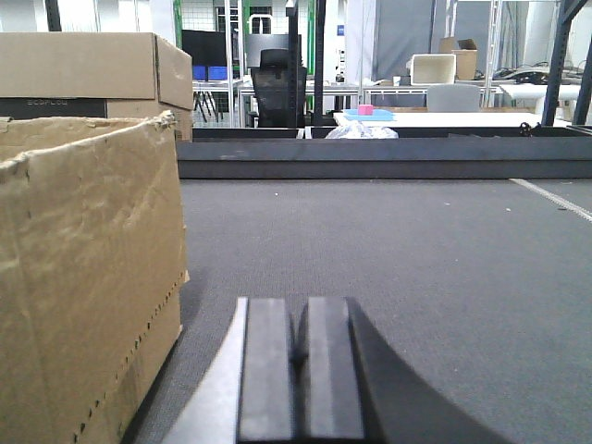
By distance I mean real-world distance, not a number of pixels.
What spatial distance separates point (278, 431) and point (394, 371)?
0.024 m

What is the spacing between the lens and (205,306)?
482 mm

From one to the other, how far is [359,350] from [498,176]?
1.017 metres

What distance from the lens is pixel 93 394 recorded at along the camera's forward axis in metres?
0.257

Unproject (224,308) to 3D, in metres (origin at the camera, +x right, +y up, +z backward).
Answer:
(-0.079, -0.113, -0.512)

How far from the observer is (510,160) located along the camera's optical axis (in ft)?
3.295

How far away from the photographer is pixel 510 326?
436mm

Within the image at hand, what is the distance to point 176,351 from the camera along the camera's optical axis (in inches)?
15.52

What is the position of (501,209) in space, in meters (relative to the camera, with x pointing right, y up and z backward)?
(0.347, -0.004, -0.775)

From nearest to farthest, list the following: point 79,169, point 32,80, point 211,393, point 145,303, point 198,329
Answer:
point 211,393, point 79,169, point 145,303, point 198,329, point 32,80

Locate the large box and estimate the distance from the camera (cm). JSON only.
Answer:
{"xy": [84, 277], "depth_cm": 22.4}

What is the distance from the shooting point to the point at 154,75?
2.907 feet

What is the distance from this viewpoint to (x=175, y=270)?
41.5cm

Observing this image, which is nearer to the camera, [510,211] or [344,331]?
[344,331]

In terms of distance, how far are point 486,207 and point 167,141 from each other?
57.9 centimetres

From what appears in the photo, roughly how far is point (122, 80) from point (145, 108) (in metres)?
0.068

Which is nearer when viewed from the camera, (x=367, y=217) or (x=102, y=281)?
(x=102, y=281)

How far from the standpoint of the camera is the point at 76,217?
0.666 ft
